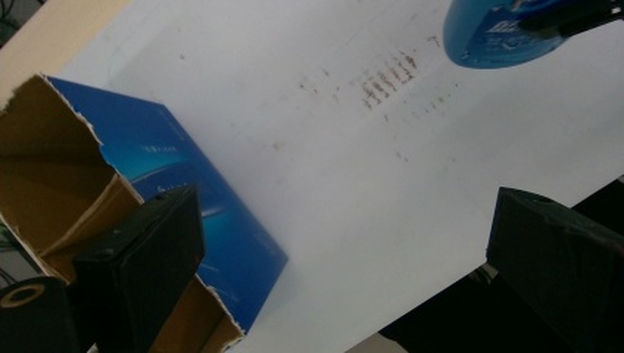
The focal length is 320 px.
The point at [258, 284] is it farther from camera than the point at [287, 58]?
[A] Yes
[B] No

B

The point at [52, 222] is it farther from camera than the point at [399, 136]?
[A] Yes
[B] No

B

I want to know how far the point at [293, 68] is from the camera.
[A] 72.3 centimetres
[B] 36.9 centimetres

B

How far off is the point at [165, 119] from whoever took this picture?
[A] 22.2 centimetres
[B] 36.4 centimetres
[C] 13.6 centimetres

B

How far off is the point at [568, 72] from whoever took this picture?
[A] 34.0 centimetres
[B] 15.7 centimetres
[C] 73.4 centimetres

A

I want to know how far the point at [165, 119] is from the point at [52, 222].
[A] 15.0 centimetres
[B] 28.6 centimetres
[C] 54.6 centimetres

A

